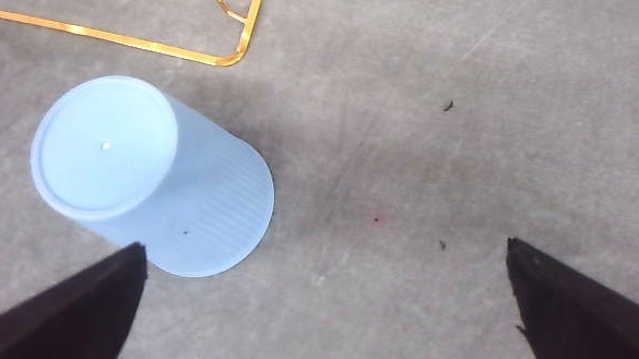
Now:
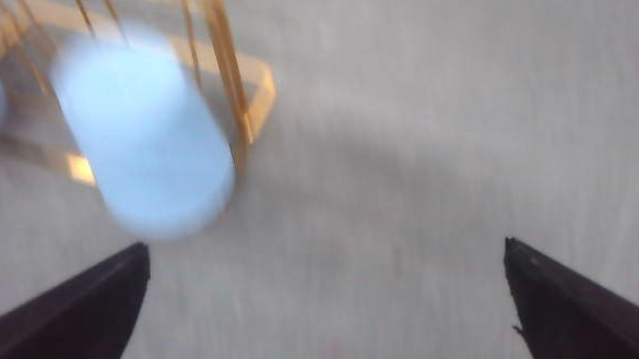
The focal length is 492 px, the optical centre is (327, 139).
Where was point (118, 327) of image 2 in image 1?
on the gripper
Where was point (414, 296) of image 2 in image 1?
[469, 146]
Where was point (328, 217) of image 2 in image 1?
[362, 67]
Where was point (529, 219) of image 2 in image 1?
[614, 49]
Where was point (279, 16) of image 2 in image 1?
out of view
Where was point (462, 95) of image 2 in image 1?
out of view
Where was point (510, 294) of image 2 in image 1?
on the gripper
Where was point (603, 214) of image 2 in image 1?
out of view
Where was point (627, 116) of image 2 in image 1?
out of view
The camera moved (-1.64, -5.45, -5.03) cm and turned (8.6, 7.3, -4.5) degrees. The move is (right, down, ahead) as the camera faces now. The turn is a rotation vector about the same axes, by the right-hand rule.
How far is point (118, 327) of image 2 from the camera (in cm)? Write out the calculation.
In image 1: it moves with the camera, so can't triangulate
Estimated depth ≈ 9.9 cm
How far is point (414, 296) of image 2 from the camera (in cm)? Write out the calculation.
In image 1: (469, 146)
Lens distortion: small
With the camera's turn undone = (469, 146) rotated by (-8.6, -7.3, 4.5) degrees = (401, 228)
Shift in y = 228 − 296 = -68 px
Pixels from centre = 228 − 139 = 89 px
Depth = (focal length × move down − pixels from centre × move ahead) / shift = (492 × (-5.45) − 89 × (-5.03)) / (-68) = (-2681.4 − (-447.67)) / (-68) = -2233.73 / (-68) = 32.8 cm
